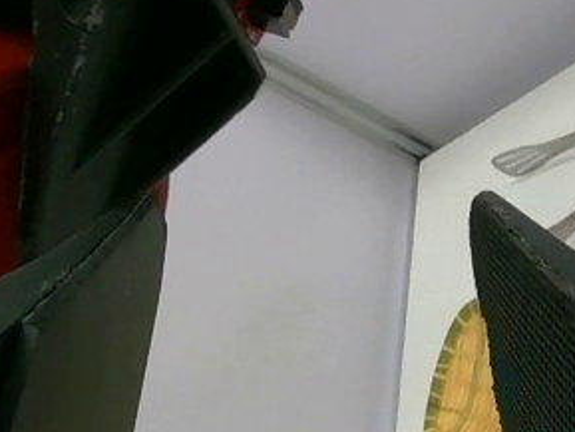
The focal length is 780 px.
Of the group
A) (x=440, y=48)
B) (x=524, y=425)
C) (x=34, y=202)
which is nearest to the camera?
(x=524, y=425)

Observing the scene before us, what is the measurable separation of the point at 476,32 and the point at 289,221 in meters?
0.305

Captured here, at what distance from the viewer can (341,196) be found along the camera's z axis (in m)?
0.957

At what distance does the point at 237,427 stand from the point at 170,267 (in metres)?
0.167

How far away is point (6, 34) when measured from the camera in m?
0.169

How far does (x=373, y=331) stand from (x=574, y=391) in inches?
32.33

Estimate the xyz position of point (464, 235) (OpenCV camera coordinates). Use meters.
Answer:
(0.204, 0.022, 0.902)

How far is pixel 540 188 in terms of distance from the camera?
2.567ft

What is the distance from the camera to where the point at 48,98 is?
16.3 centimetres

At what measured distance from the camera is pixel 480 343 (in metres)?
0.756

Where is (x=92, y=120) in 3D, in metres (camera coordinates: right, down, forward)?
(-0.044, -0.022, 0.174)

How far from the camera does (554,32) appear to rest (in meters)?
0.841

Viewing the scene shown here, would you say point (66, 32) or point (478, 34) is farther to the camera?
point (478, 34)

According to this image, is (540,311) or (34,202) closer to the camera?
(540,311)

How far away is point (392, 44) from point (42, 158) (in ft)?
2.564

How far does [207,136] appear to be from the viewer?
0.661 ft

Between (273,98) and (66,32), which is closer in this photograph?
(66,32)

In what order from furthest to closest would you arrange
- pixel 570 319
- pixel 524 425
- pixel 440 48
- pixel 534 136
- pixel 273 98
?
pixel 273 98
pixel 440 48
pixel 534 136
pixel 524 425
pixel 570 319

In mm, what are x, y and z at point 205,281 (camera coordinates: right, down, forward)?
(-83, 65, 816)

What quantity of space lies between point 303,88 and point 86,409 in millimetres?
881

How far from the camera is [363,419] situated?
0.853 meters

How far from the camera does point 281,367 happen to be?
825 mm

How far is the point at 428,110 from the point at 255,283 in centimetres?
33.3
